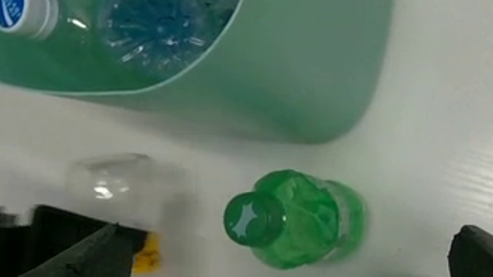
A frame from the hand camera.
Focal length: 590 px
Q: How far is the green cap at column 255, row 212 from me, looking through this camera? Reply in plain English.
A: From the lens, the green cap at column 255, row 212 is about 31.6 centimeters away.
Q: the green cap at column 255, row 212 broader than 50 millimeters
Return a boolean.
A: False
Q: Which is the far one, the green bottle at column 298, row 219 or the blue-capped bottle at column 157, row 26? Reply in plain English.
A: Ranking the green bottle at column 298, row 219 and the blue-capped bottle at column 157, row 26 by depth, the farther comes out as the green bottle.
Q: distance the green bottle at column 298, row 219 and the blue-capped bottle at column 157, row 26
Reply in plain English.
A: The actual distance between the green bottle at column 298, row 219 and the blue-capped bottle at column 157, row 26 is close to 13.6 centimeters.
